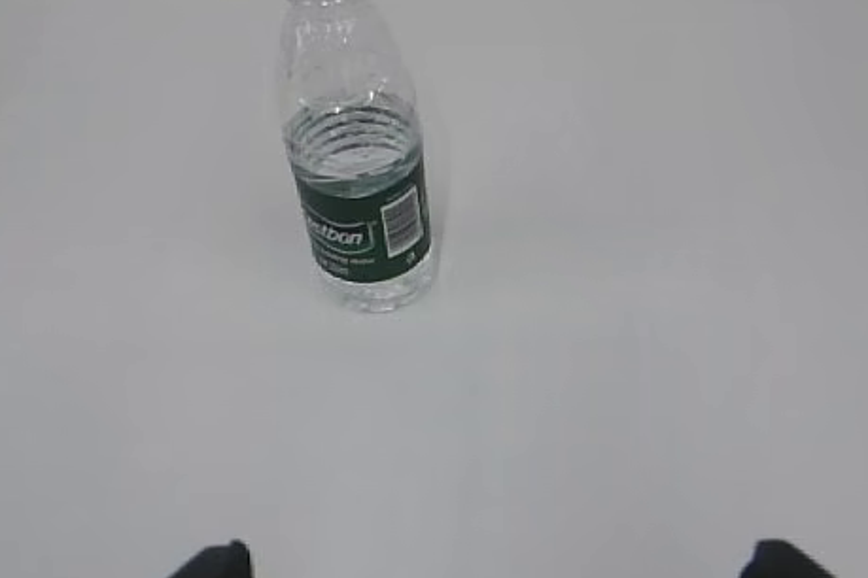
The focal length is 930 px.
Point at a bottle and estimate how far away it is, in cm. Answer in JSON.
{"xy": [356, 140], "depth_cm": 38.0}
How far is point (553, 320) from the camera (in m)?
0.447
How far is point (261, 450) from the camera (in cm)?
40.4
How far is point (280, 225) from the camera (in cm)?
49.3
